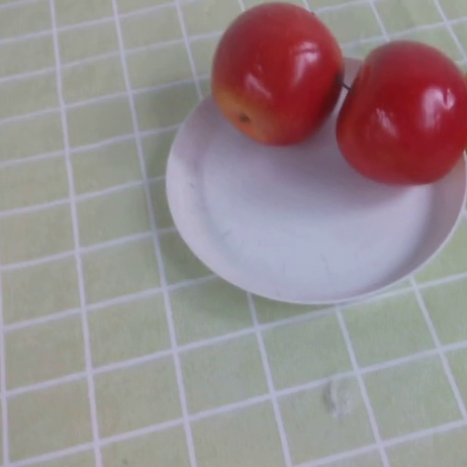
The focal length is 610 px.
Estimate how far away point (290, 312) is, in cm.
35.5
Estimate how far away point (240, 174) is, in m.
0.400
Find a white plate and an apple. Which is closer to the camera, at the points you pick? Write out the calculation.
White plate: at (288, 224), depth ~ 38.1 cm
Apple: at (407, 111), depth ~ 32.4 cm
Compare the depths: 32.4 < 38.1
Closer to the camera: apple
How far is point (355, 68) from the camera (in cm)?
41.8
